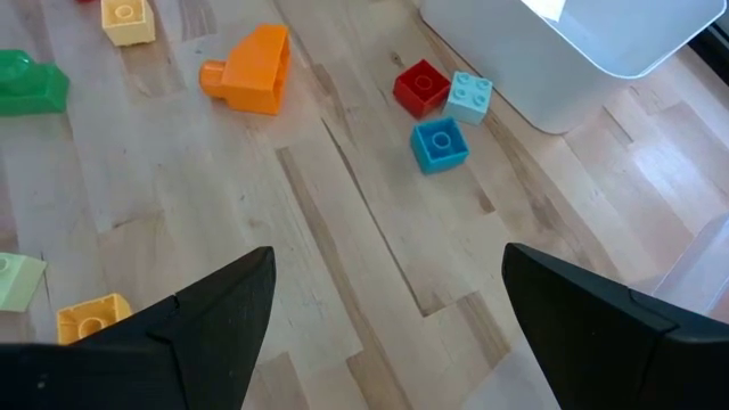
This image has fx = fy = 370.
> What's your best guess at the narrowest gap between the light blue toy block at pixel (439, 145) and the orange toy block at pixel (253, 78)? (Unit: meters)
0.101m
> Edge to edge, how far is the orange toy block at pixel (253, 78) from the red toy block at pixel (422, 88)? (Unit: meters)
0.083m
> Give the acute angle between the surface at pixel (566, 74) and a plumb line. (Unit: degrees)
6°
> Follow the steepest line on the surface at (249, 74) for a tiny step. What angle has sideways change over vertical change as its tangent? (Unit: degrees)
90°
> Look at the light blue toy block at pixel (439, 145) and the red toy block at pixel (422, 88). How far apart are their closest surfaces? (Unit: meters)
0.013m
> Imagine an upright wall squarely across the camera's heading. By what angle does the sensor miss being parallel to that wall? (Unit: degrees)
69°
